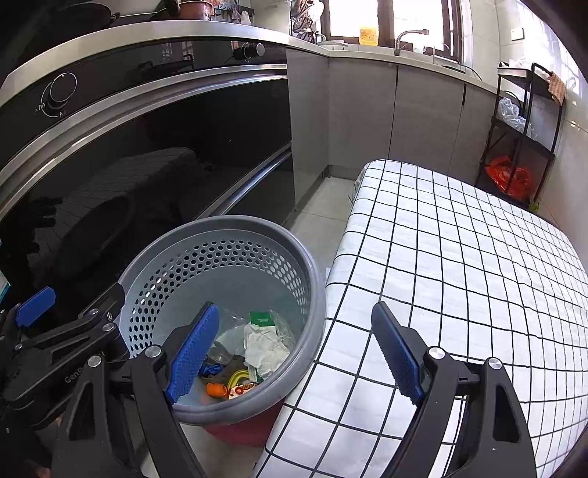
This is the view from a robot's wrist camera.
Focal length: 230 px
Operator: Need depth of the checked table located at (459, 257) from the camera. (Unit: centimeters) A rough figure will do. Answer in a sentence.
Robot: It's roughly 27 centimeters from the lens.
Operator: Need depth of the point at (151, 393) from the camera. (Unit: centimeters) A rough figure will do. Answer in a sentence.
Robot: It's roughly 5 centimeters from the lens.
Operator: Need depth of the point at (317, 280) from the camera. (Unit: centimeters) A rough figure will do. Answer in a sentence.
Robot: It's roughly 23 centimeters from the lens.
Operator: Need depth of the point at (335, 407) from the camera. (Unit: centimeters) A rough figure will do. Answer in a sentence.
Robot: It's roughly 16 centimeters from the lens.
